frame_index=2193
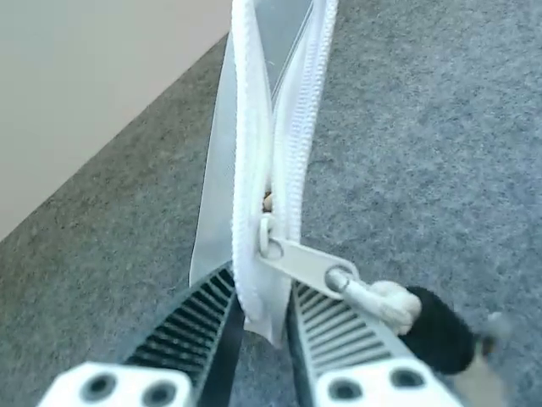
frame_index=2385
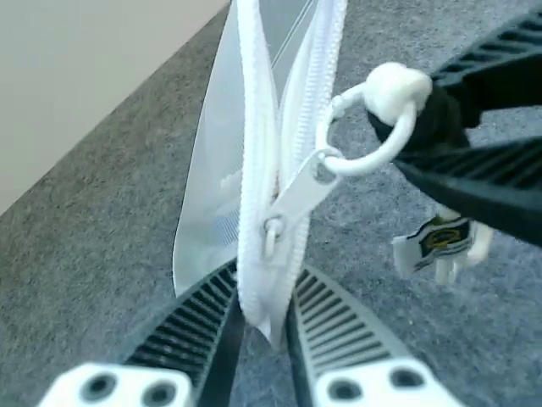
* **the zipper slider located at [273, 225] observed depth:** 4.1in
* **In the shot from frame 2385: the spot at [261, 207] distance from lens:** 4.1in
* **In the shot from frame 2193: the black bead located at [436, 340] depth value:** 4.4in
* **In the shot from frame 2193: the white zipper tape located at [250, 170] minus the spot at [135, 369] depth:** 1.1in
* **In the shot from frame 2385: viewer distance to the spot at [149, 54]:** 17.2in
